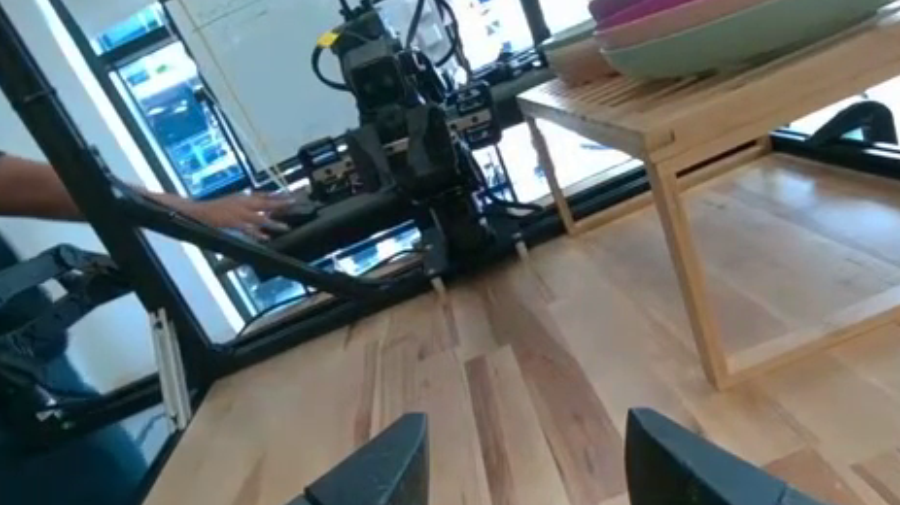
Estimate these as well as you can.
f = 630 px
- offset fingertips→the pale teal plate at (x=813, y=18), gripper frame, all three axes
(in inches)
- Right: 6.5 inches, then up: 3.6 inches, then forward: 10.2 inches.
